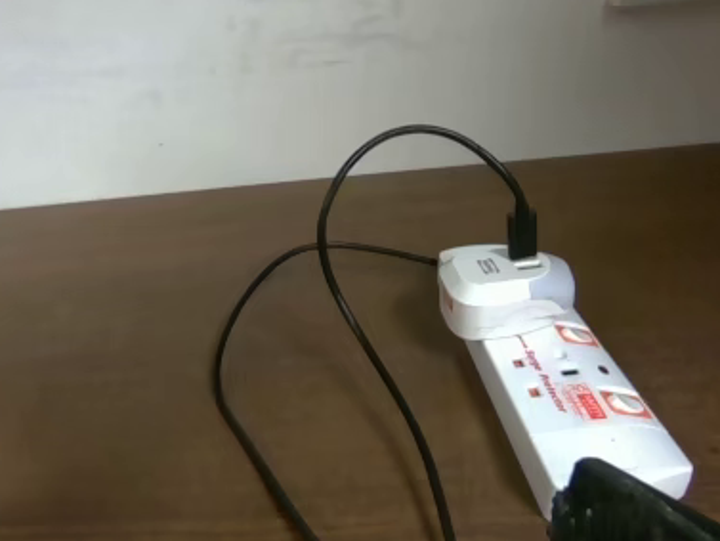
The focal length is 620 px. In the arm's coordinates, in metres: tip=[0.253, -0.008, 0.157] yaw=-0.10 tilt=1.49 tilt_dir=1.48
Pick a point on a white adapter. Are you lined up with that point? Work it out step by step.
White adapter: pixel (575, 413)
Where the gripper would land if lowered vertically: below the picture
Offset right in the picture ≈ 0.128 m
Offset up in the picture ≈ 0.154 m
Picture right, in the arm's axes = (cos(yaw), sin(yaw)) = (cos(-0.10), sin(-0.10)) = (0.995, -0.100)
Picture up, in the arm's axes = (-sin(yaw), cos(yaw)) = (0.100, 0.995)
Move = offset right × picture right + offset up × picture up = 0.128 × (0.995, -0.100) + 0.154 × (0.100, 0.995) = (0.143, 0.140) m
New position = tip + move = (0.253, -0.008) + (0.143, 0.140) = (0.396, 0.132) m
Length of the move = √(0.143² + 0.140²) = 0.200 m
Lined up (within 0.02 m)? 0.200 ≥ 0.02, so no
